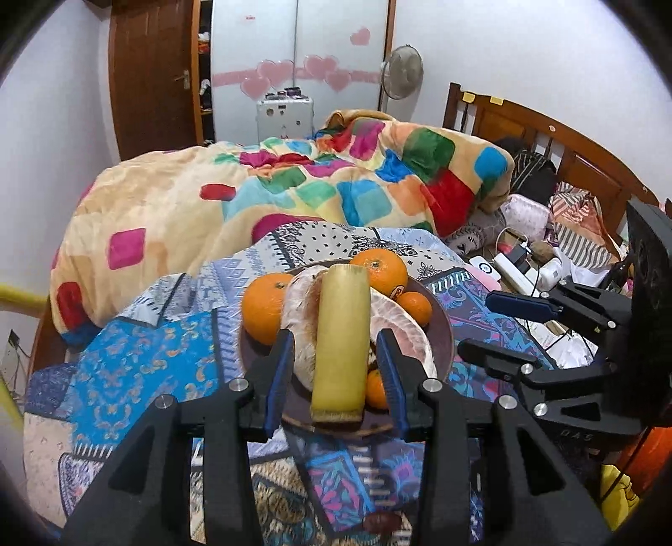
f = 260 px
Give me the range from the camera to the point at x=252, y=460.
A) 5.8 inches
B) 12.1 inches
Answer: A
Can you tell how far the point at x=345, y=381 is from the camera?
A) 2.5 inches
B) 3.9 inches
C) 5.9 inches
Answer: C
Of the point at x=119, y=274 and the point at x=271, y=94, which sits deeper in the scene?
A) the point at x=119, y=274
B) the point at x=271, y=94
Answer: B
